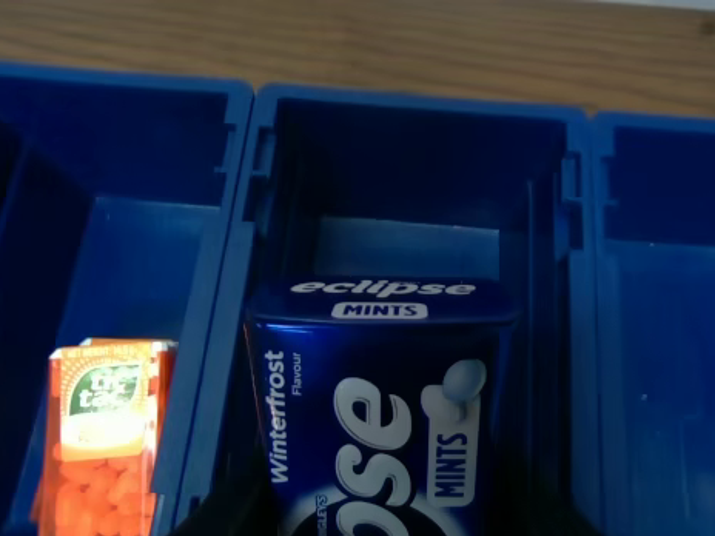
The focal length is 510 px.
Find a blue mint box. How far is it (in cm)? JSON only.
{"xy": [369, 432], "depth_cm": 6.5}
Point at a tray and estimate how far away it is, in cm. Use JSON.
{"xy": [416, 105], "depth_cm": 15.2}
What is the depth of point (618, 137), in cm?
15.5
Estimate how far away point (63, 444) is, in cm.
15.2
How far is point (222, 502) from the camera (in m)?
0.065
